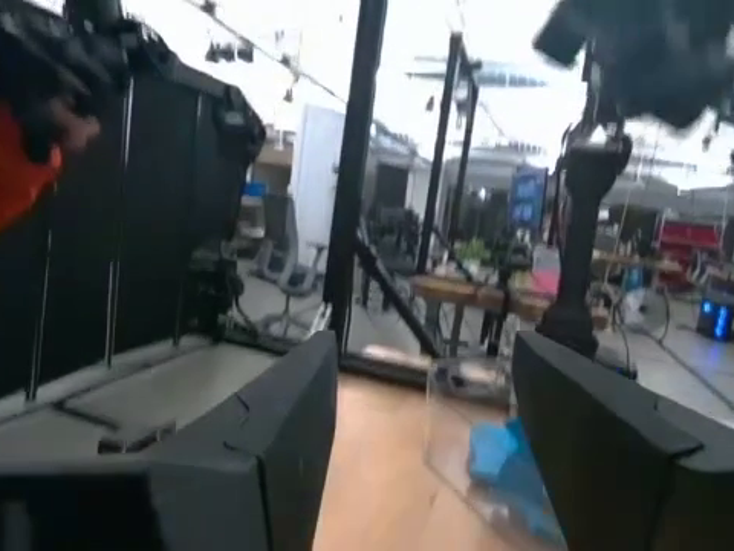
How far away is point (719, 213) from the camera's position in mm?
4056

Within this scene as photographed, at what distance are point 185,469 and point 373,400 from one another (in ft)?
2.011

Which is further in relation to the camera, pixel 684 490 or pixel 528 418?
pixel 528 418

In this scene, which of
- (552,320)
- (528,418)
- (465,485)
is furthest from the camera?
(552,320)

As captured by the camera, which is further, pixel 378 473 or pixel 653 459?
pixel 378 473

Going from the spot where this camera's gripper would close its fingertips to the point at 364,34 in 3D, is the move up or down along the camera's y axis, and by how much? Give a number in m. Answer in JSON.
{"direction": "up", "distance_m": 0.392}

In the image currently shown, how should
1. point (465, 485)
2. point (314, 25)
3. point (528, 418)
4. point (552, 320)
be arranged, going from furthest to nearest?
1. point (314, 25)
2. point (552, 320)
3. point (465, 485)
4. point (528, 418)

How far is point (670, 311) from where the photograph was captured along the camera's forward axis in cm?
417.6

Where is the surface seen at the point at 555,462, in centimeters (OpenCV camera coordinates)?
(3.3, 3.2, 8.6)

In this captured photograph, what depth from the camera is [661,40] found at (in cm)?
35.5

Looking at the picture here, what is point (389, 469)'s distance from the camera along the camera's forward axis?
484 mm

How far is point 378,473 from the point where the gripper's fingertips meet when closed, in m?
0.400

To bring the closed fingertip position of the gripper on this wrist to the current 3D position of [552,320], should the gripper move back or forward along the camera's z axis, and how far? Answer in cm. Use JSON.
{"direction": "forward", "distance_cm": 59.0}

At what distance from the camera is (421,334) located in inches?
32.75

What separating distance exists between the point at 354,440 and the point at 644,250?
14.138 ft

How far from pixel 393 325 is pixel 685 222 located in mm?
4130

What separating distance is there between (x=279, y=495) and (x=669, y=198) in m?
4.797

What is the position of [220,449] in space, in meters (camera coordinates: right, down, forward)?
(-0.018, 0.021, 0.061)

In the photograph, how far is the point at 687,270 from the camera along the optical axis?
413.4 cm

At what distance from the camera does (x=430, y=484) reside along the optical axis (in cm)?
46.7

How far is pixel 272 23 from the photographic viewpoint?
3794 millimetres

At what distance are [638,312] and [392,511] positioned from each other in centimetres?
433.8

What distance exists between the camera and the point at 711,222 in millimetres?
4065

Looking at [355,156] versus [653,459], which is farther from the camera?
[355,156]

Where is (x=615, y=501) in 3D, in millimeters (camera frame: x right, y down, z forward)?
(35, 31, 68)

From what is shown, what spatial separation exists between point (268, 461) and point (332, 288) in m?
0.765

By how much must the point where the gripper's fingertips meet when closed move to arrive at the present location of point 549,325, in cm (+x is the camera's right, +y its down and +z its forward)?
(24.8, 5.2, 59.2)
